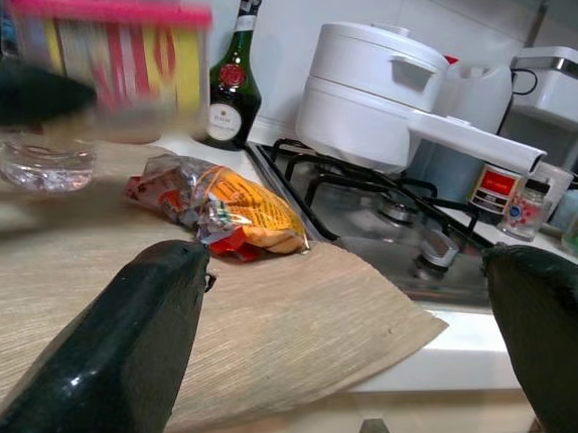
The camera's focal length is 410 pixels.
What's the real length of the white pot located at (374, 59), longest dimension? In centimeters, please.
17.9 cm.

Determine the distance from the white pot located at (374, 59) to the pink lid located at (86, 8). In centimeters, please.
39.0 cm.

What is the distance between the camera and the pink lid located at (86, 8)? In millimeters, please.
189 mm.

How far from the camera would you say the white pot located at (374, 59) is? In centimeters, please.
51.8 cm.

